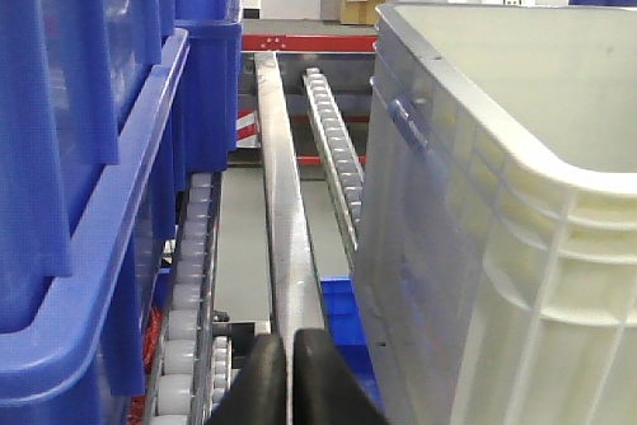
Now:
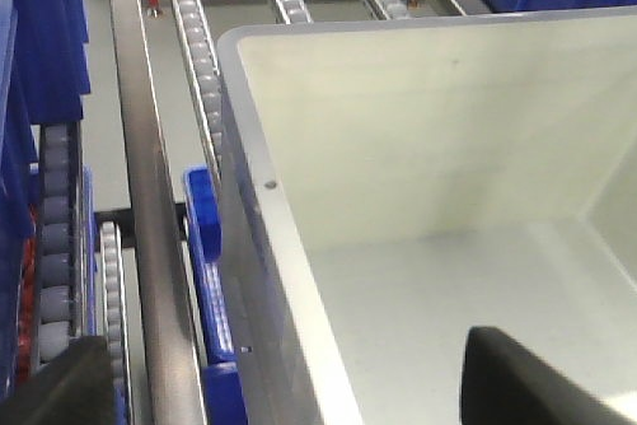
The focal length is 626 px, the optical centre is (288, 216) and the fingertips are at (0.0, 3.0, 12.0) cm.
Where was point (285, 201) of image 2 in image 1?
[451, 65]
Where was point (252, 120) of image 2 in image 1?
[414, 34]
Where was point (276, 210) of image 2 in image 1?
[443, 68]
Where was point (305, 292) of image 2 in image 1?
[481, 100]
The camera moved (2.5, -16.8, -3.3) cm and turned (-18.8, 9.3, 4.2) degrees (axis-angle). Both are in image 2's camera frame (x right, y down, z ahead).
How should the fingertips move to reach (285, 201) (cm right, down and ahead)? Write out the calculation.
Same point in image 1: (451, 65)
Lens distortion: small
Corrected for the turn = (451, 65) rotated by (18.8, -9.3, -4.2) degrees = (341, -182)
Shift in y = -182 - 201 = -383 px
Pixels from centre = -182 - 216 = -398 px
Depth = (focal length * move down - pixels from centre * move ahead) / shift = (626 * (-16.8) - (-398) * (-3.3)) / (-383) = (-10516.8 - 1313.4) / (-383) = -11830.2 / (-383) = 30.9 cm
Right of the camera = (x - centre x) * depth / focal length = (285 - 288) * 30.9 / 626 = -0.1 cm
Down from the camera = (y - centre y) * depth / focal length = (201 - 216) * 30.9 / 626 = -0.7 cm
Offset = (right, down, depth) - fingertips = (-0.1, -0.7, 30.9) - (0.0, 3.0, 12.0) = (-0.1, -3.7, 18.9) cm
Between the fingers? no
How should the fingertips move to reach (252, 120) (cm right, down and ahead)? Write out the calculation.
Same point in image 1: (414, 34)
Lens distortion: small
Corrected for the turn = (414, 34) rotated by (18.8, -9.3, -4.2) degrees = (298, -223)
Shift in y = -223 - 120 = -343 px
Pixels from centre = -223 - 216 = -439 px
Depth = (focal length * move down - pixels from centre * move ahead) / shift = (626 * (-16.8) - (-439) * (-3.3)) / (-343) = (-10516.8 - 1448.7) / (-343) = -11965.5 / (-343) = 34.9 cm
Right of the camera = (x - centre x) * depth / focal length = (252 - 288) * 34.9 / 626 = -2.0 cm
Down from the camera = (y - centre y) * depth / focal length = (120 - 216) * 34.9 / 626 = -5.4 cm
Offset = (right, down, depth) - fingertips = (-2.0, -5.4, 34.9) - (0.0, 3.0, 12.0) = (-2.0, -8.4, 22.9) cm
Between the fingers? no
